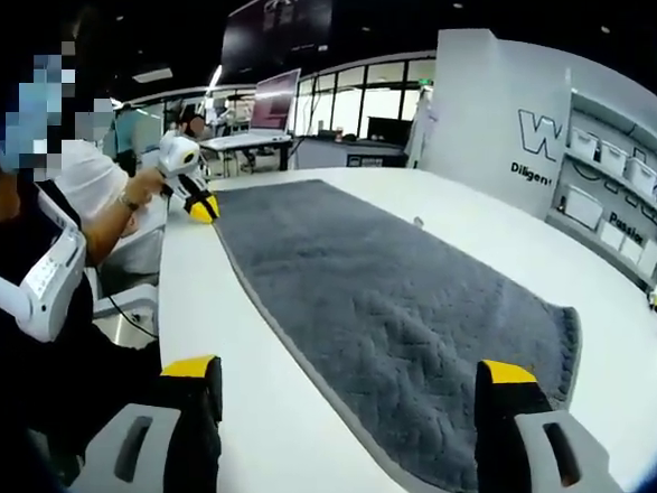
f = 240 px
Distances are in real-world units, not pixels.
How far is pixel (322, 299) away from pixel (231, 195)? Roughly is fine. I get 0.43 metres.
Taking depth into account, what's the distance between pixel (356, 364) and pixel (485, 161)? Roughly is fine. About 2.80 metres apart.
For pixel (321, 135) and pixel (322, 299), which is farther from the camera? Pixel (321, 135) is the more distant one.
